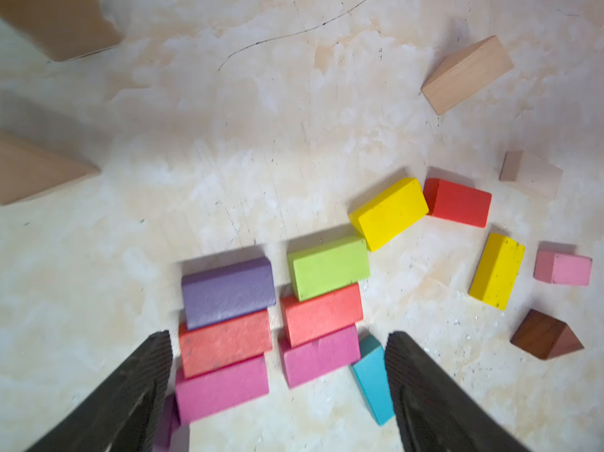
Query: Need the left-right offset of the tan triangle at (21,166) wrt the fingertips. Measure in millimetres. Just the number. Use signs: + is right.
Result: -126
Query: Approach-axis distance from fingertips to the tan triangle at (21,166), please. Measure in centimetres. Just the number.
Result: 6.8
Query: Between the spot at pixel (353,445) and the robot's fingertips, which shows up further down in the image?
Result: the spot at pixel (353,445)
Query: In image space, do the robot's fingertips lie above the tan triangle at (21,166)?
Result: no
